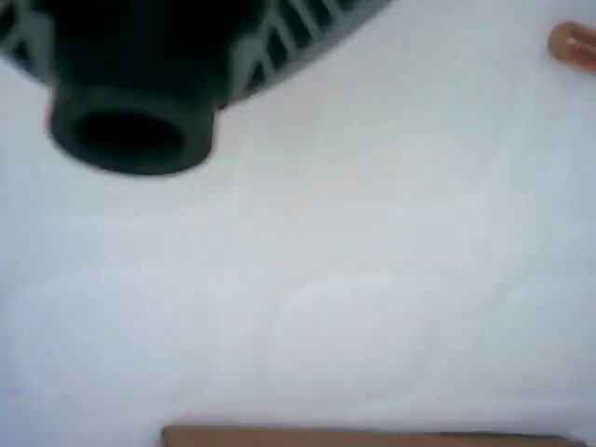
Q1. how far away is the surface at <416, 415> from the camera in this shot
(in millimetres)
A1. 157

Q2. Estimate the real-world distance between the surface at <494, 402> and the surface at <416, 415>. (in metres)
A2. 0.028

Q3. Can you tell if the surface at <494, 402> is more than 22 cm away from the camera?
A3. no

